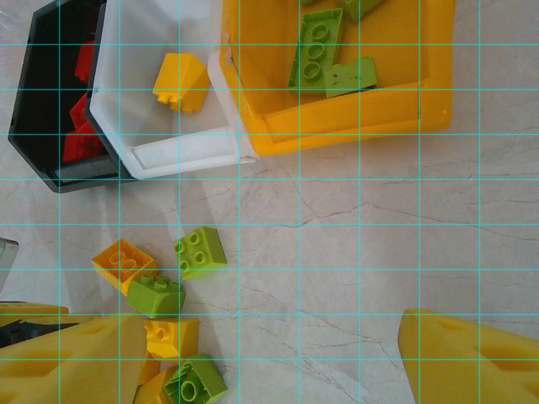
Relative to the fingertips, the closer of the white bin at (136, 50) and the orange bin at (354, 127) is the orange bin.
